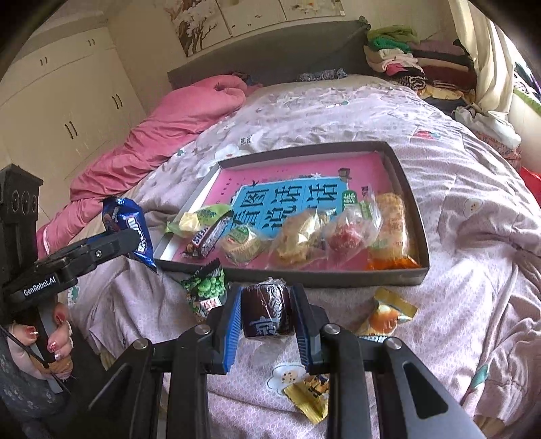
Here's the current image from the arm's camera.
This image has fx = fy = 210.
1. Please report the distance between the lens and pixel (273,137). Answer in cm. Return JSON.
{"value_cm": 46.6}
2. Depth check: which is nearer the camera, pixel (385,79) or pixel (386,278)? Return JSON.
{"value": "pixel (386,278)"}
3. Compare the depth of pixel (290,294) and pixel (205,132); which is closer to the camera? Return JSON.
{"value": "pixel (290,294)"}
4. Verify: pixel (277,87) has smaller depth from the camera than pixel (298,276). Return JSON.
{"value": false}
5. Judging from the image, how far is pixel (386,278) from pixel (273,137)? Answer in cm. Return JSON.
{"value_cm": 43.1}
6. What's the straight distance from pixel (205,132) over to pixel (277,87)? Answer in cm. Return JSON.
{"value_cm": 105.8}
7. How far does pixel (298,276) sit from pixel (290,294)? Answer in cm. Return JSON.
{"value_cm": 5.9}
